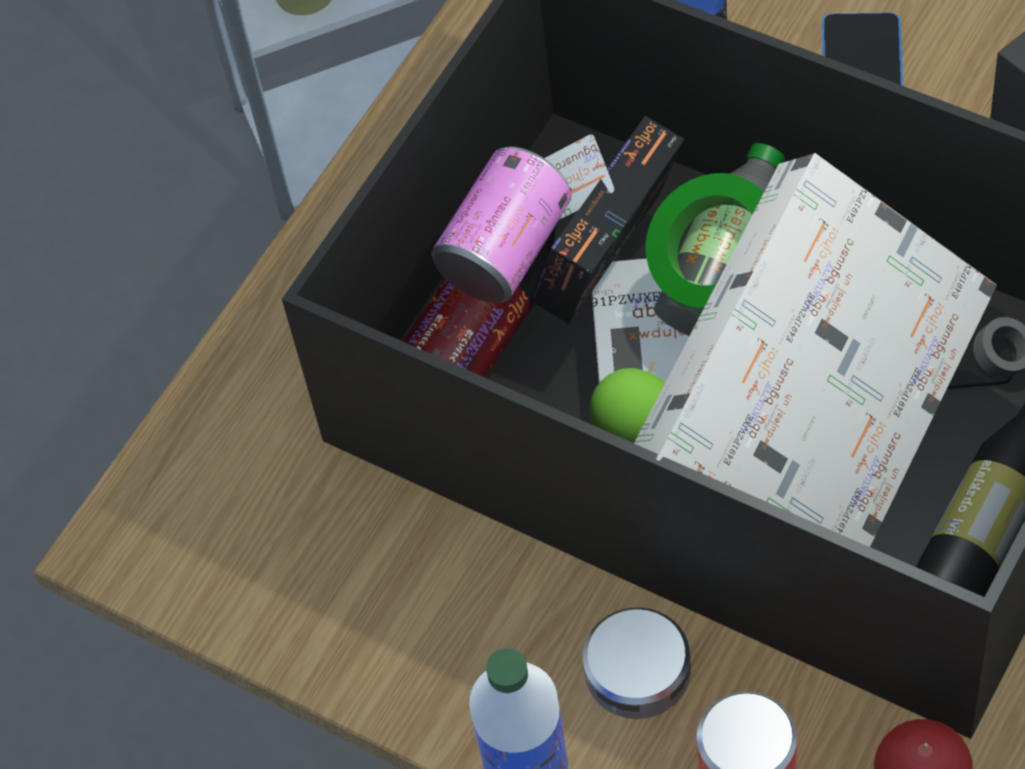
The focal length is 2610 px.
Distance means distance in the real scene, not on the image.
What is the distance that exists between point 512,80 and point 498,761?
2.066 feet

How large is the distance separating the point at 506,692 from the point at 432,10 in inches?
69.99

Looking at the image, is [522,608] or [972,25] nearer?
[522,608]

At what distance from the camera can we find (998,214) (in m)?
2.159

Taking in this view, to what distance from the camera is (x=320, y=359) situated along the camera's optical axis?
6.881ft

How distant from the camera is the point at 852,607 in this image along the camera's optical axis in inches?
77.09

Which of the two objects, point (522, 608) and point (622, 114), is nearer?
point (522, 608)

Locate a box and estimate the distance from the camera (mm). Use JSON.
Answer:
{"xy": [819, 353], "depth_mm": 2000}

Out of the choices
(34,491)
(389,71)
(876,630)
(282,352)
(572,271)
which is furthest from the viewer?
(389,71)

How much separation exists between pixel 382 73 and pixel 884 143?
4.545 feet

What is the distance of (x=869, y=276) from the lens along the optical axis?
202.3 cm

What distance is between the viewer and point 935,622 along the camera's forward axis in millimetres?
1908

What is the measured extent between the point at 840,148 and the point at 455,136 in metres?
0.325

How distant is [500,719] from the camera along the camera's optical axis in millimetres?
1913

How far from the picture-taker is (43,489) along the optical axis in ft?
10.390

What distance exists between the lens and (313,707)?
209.9cm

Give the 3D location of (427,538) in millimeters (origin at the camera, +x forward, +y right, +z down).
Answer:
(2172, -71, 128)

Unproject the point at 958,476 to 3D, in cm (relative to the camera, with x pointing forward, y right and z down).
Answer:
(215.7, 36.9, 7.6)
